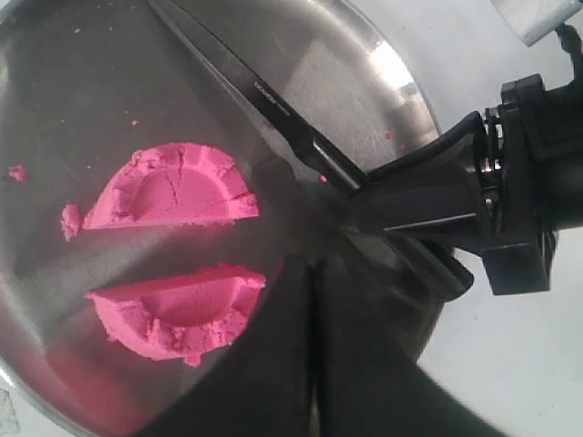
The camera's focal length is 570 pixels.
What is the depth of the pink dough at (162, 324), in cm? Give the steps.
Actual span ≈ 6.0 cm
Opposite edges: (109, 335), (253, 306)
Apparent span = √((253 − 109)² + (335 − 306)²) = 147 px
Distance from the camera = focal length × actual span / apparent span = 570 × 6.0 / 147 = 23.3 cm
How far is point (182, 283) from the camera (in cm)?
24.4
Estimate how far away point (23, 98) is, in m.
0.26
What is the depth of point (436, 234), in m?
0.24
